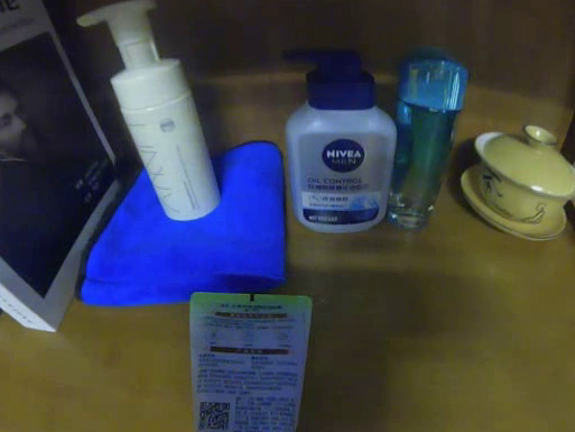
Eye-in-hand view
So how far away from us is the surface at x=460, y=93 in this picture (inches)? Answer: Seen from the camera, the surface at x=460, y=93 lies at a depth of 6.4 inches.
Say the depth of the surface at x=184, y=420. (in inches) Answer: The surface at x=184, y=420 lies at roughly 5.9 inches from the camera.
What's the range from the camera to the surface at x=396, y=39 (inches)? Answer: In this image, the depth of the surface at x=396, y=39 is roughly 9.0 inches.
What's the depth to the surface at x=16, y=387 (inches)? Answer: The distance between the lens and the surface at x=16, y=387 is 6.4 inches.
